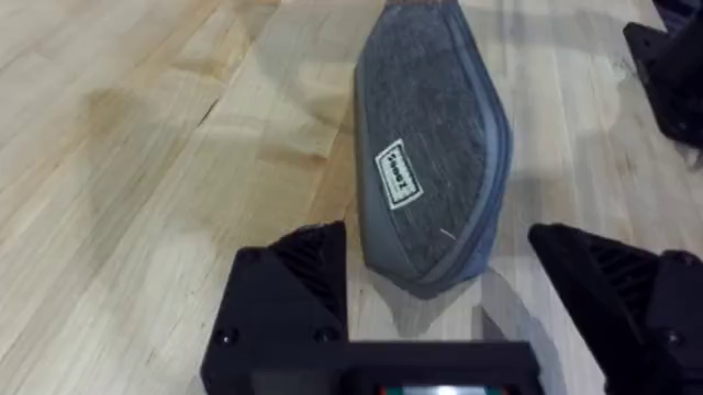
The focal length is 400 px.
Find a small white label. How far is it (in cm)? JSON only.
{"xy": [401, 185], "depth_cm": 21.0}
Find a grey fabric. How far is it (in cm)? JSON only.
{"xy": [428, 103], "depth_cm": 20.5}
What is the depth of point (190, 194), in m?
0.239
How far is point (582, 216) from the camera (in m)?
0.296
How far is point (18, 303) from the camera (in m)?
0.186
